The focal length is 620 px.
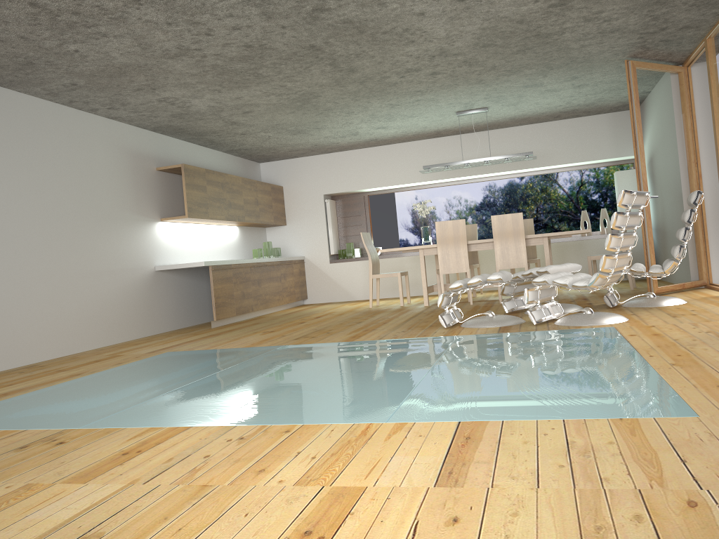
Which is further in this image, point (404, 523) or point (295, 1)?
point (295, 1)

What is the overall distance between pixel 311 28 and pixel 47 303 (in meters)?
3.46

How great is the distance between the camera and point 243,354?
4801mm

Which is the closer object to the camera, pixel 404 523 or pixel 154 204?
pixel 404 523

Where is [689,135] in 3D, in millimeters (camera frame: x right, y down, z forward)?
(3571, -1252, 6728)

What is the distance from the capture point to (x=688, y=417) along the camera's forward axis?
6.98 ft

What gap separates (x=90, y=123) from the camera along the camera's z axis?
21.4ft

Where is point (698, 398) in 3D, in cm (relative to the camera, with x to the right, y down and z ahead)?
(129, 56, 236)

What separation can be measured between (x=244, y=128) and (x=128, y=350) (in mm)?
3294

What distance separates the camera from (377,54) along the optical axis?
552 cm

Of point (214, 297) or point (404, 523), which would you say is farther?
point (214, 297)

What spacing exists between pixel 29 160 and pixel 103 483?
15.0 ft

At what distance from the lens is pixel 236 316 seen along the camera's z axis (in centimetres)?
806

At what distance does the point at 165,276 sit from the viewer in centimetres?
759

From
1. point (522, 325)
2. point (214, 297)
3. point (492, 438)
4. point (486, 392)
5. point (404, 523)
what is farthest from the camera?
point (214, 297)

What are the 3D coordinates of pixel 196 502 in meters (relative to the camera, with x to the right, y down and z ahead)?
(-0.46, 0.71, 1.76)

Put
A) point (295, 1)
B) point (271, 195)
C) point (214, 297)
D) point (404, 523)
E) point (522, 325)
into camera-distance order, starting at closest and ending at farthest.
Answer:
1. point (404, 523)
2. point (295, 1)
3. point (522, 325)
4. point (214, 297)
5. point (271, 195)

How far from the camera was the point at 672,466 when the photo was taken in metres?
1.70

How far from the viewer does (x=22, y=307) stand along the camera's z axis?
5.46 meters

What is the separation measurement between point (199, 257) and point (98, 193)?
2063 mm

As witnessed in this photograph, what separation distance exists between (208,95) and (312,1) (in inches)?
92.8

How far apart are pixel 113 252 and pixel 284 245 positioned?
4.03 meters

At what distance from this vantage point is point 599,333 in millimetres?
4191
